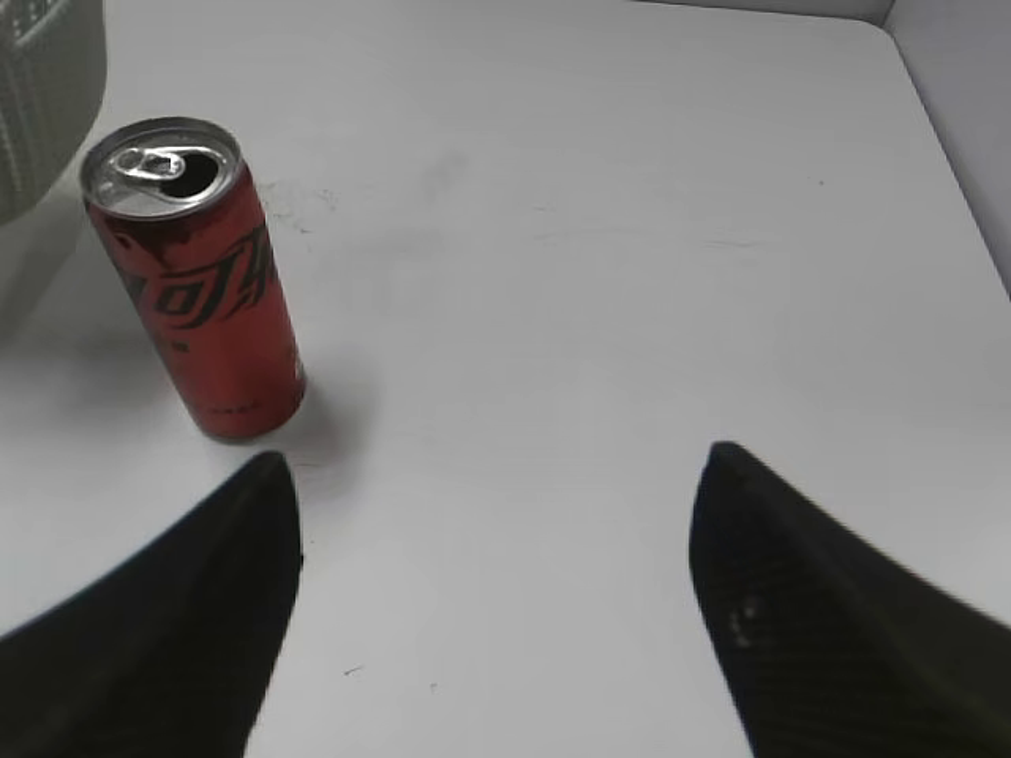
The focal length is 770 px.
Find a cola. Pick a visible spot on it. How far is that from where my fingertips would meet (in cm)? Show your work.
Where the fingertips would meet: pixel (501, 512), depth ≈ 12.1 cm
Cola: pixel (198, 285), depth ≈ 28.0 cm
Forward = object depth − fingertip depth = 28.0 − 12.1 = 15.9 cm
Right of the fingertips ≈ -11.1 cm
Down from the fingertips ≈ -4.9 cm
Straight-line distance = √(forward² + right² + down²) = √(15.9² + (-11.1)² + (-4.9)²) = 20.0 cm
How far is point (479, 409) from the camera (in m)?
0.374
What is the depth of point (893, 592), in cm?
8.1
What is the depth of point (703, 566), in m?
0.118
